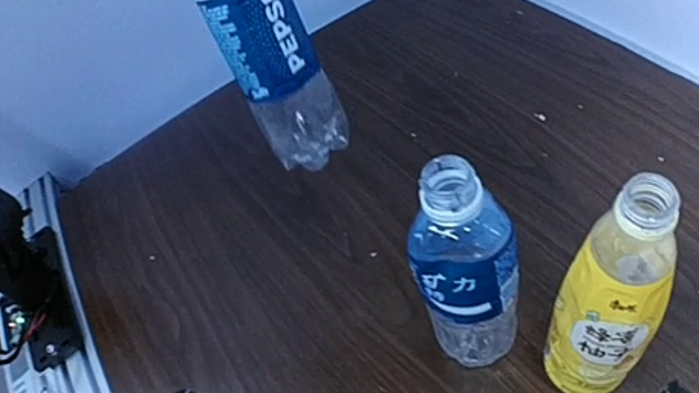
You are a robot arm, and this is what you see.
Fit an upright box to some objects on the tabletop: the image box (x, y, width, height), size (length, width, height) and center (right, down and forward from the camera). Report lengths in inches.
clear blue label bottle: [408, 156, 112, 211]; [2.2, 1.7, 8.1]; [3.0, 2.6, 12.5] in

